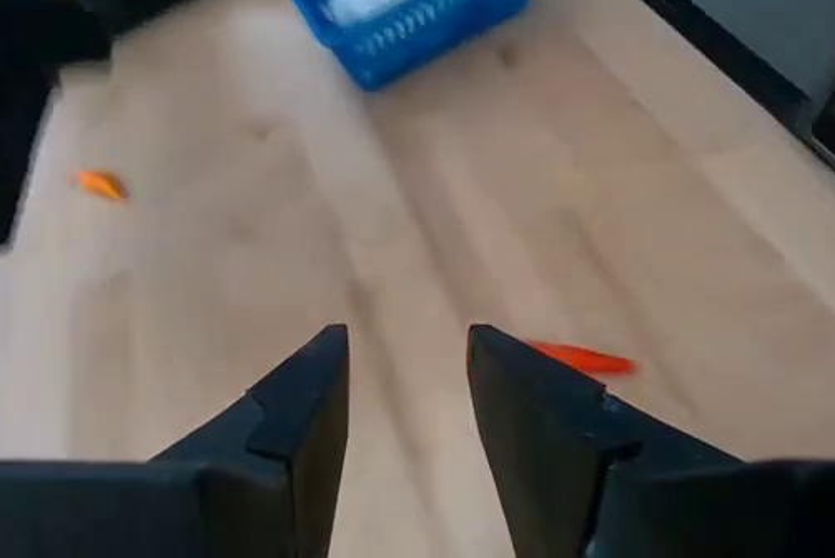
What is the fingertip distance to the blue basket at pixel (x=383, y=47)? Answer: Around 0.276 m to the blue basket at pixel (x=383, y=47).
